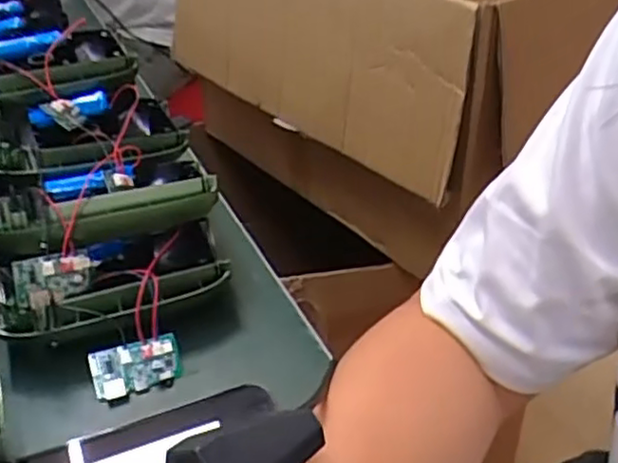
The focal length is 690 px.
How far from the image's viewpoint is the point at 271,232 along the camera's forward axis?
3.510 feet

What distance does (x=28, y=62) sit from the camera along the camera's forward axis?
60.5 centimetres

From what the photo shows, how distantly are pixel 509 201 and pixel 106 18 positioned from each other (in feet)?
3.841

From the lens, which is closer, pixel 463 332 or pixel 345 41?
pixel 463 332

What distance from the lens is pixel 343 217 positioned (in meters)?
0.873

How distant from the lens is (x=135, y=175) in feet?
1.798

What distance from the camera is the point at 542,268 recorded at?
0.345 m

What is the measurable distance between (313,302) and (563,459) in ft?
1.097

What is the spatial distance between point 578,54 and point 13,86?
1.649ft

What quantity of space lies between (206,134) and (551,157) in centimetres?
81.4

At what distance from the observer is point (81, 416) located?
17.33 inches

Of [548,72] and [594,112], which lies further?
[548,72]

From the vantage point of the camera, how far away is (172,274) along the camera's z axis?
48.0cm

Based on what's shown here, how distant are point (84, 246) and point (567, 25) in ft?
1.486

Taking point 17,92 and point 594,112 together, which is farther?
point 17,92

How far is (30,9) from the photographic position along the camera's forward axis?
1019 millimetres

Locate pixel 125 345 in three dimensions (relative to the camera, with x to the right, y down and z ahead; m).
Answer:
(-0.119, 0.074, 0.453)

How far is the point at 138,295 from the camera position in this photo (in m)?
0.470

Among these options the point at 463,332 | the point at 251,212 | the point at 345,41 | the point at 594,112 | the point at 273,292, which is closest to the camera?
the point at 594,112

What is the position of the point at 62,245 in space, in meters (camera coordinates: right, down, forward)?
(-0.168, 0.009, 0.474)

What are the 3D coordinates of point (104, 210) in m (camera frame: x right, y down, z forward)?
(-0.143, -0.015, 0.487)

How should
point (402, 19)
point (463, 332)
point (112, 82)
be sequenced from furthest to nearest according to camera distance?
point (402, 19) → point (112, 82) → point (463, 332)

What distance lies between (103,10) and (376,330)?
1.159m
